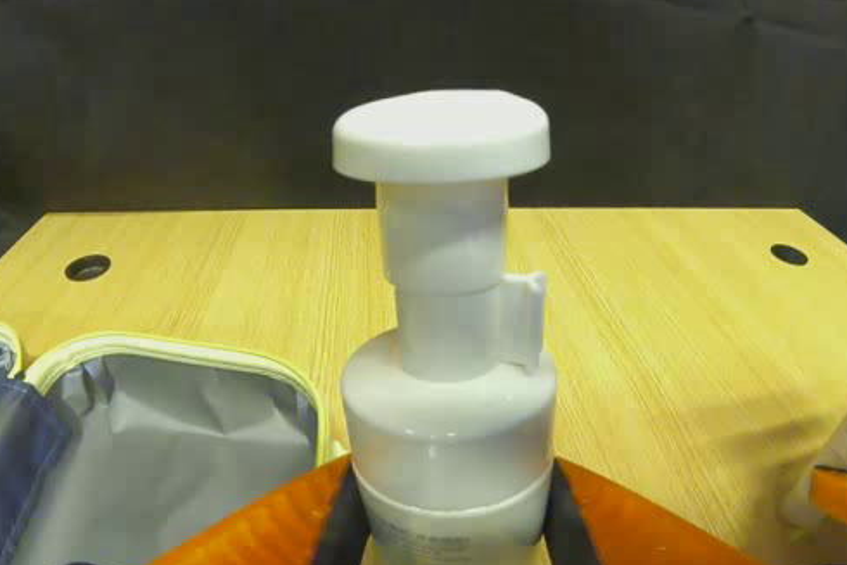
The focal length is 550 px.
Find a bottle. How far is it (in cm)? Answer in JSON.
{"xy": [453, 377], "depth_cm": 10.2}
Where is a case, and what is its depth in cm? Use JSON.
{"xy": [116, 441], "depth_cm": 31.8}
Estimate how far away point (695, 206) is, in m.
0.730
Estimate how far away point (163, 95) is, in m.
0.523
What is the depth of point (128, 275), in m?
0.530
